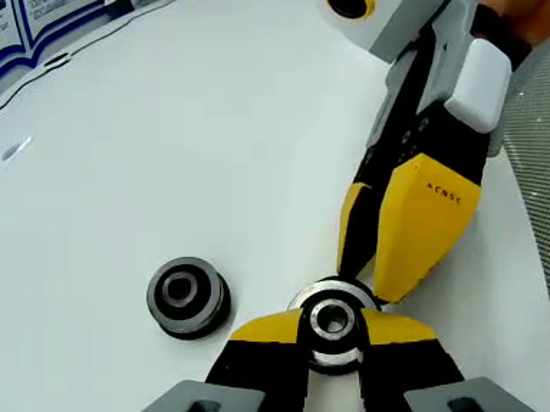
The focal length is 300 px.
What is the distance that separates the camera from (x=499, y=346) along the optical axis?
112 millimetres

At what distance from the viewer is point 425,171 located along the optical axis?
9.2 cm

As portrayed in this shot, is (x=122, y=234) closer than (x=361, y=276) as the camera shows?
No

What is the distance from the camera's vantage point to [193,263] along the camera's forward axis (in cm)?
15.4

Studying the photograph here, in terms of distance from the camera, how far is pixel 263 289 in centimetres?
16.0

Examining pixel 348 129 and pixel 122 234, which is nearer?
pixel 122 234

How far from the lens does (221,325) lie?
149 millimetres

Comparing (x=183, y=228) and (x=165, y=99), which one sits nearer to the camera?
(x=183, y=228)

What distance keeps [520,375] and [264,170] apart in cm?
21.1

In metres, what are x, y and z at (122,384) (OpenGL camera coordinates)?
(-0.085, -0.096, -0.128)

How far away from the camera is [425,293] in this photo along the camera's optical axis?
14.2cm

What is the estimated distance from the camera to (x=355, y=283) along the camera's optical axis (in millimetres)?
138

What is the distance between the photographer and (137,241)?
19.2 centimetres

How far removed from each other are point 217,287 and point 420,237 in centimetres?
9.5

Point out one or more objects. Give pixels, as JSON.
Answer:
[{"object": "black rubber ring", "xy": [332, 317]}]

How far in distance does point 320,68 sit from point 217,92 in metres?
0.126

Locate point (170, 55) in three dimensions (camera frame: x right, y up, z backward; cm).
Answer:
(-18.5, 24.2, -44.4)
